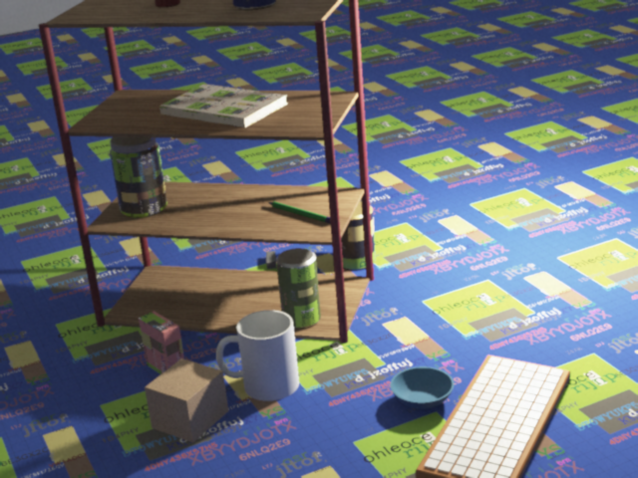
the spot at (521, 315)/the keyboard seen at (495, 421) closer to camera: The keyboard seen at (495, 421).
the jar seen at (138, 176) camera range: 1.76 meters.
the box seen at (160, 342) depth value: 1.65 meters.
camera proximity the spot at (332, 204) vs the spot at (169, 271): The spot at (332, 204).
distance from the bowl seen at (422, 386) to the keyboard seen at (495, 421): 0.15 meters.
the bowl seen at (422, 386) observed depth: 1.60 meters.
sensor-to-spot at (605, 5) distance: 3.48 meters.
the spot at (14, 101) camera depth: 3.04 meters.
